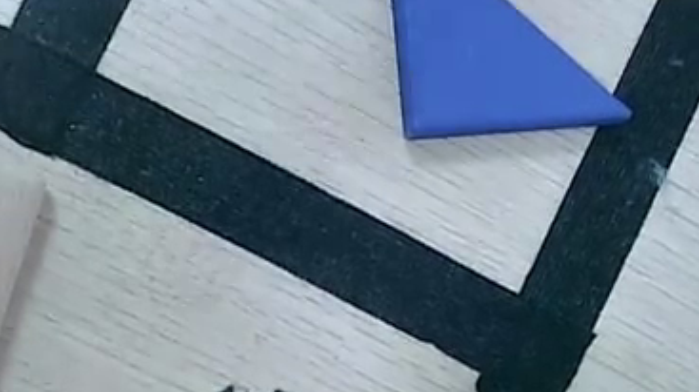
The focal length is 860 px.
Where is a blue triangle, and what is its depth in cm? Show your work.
Position in the image: (479, 67)
Edge pixels: (404, 126), (513, 6)
Span in pixels = √((513 - 404)² + (126 - 6)²) = 162 px
True span ≈ 3.3 cm
Depth = focal length × true span / span in pixels = 860 × 3.3 / 162 = 17.5 cm
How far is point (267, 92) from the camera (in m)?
0.180
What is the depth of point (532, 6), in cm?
18.7
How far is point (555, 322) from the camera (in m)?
0.187
